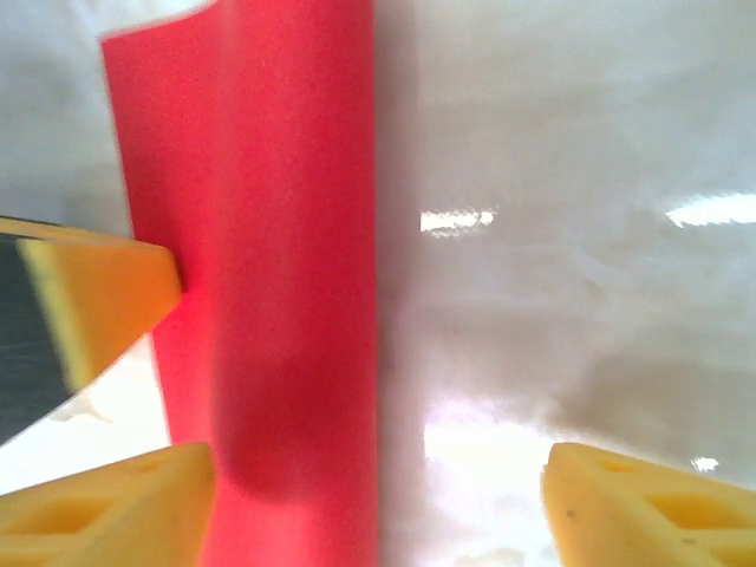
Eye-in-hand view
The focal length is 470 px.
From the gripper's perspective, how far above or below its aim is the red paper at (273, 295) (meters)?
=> up by 0.031 metres
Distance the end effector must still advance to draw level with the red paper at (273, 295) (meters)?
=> about 0.014 metres
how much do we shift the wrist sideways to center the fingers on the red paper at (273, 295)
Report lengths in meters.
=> left by 0.021 metres
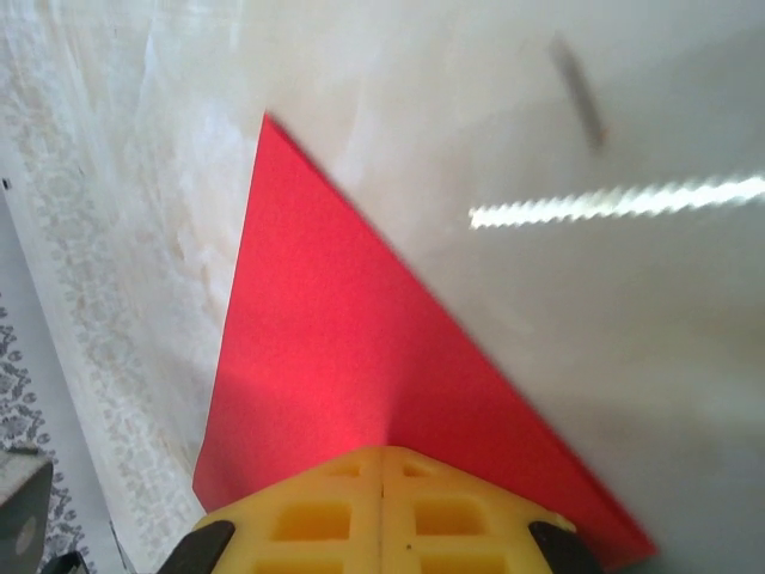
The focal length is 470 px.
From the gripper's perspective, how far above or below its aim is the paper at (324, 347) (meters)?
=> up by 0.019 metres
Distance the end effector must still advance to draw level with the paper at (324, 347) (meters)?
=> about 0.015 metres
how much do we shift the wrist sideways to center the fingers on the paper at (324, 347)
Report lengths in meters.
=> left by 0.013 metres
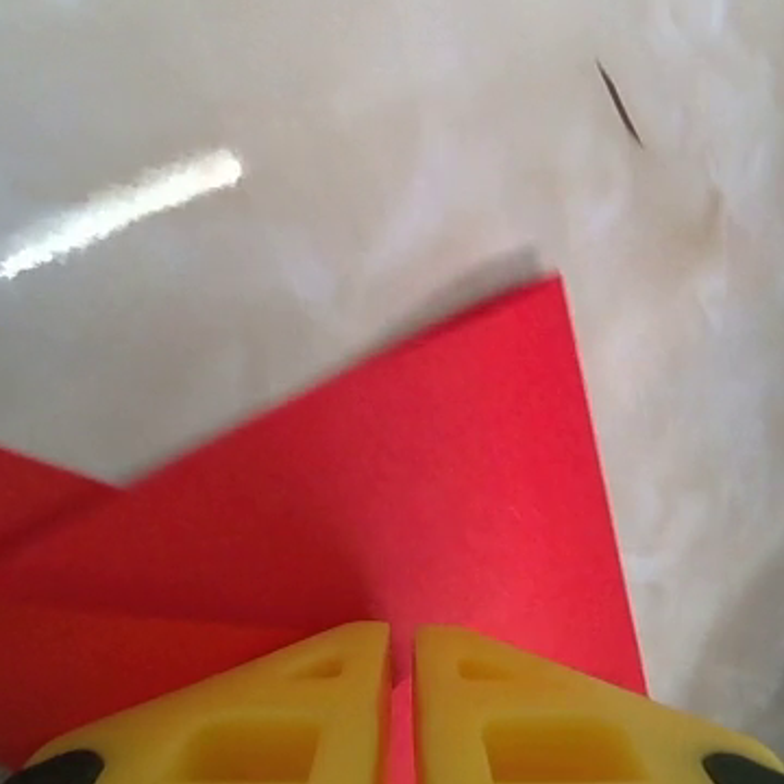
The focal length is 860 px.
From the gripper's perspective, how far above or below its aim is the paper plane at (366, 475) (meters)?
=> up by 0.019 metres
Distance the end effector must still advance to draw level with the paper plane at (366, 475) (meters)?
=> about 0.008 metres
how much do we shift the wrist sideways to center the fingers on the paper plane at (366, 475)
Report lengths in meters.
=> left by 0.004 metres
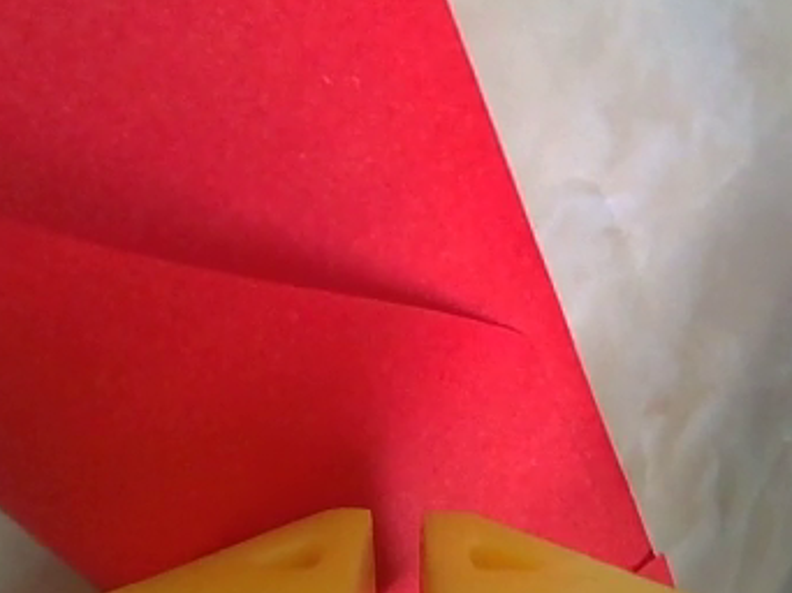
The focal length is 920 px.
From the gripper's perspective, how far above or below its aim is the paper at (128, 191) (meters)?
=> up by 0.039 metres
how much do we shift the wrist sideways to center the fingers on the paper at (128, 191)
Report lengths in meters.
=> left by 0.024 metres
